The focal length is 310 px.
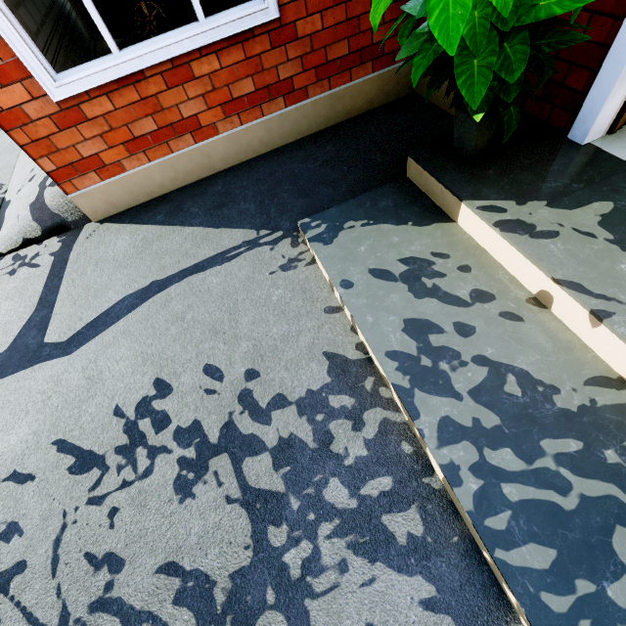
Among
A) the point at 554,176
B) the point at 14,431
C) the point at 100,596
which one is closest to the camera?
the point at 100,596

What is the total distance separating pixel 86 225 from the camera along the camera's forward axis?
11.2 ft

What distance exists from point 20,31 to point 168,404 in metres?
2.87

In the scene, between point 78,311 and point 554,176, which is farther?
point 78,311

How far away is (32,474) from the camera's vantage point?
1.98m

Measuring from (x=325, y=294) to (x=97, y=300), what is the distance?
2018 millimetres

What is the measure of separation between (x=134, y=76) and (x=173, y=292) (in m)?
1.86

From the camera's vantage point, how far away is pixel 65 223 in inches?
134

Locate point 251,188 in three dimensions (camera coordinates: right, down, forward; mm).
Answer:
(-627, -1279, 3209)

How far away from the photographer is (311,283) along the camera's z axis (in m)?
2.39

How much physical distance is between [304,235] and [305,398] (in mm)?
1288

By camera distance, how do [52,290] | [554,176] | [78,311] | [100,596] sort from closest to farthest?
1. [100,596]
2. [554,176]
3. [78,311]
4. [52,290]

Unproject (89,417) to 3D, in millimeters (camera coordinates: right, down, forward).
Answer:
(-1519, 708, 2127)

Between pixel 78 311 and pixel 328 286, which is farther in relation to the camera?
pixel 78 311

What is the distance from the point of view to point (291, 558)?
1508 millimetres

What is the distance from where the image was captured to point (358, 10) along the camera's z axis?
2865 millimetres

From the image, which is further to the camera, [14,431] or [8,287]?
[8,287]

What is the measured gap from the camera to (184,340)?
2.32m

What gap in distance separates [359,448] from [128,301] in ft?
7.26

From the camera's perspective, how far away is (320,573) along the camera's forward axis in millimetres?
1457

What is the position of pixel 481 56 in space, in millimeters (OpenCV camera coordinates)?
(779, -1185, 1444)

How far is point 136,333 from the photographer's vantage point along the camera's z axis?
2451 mm

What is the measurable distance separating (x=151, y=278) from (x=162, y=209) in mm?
960
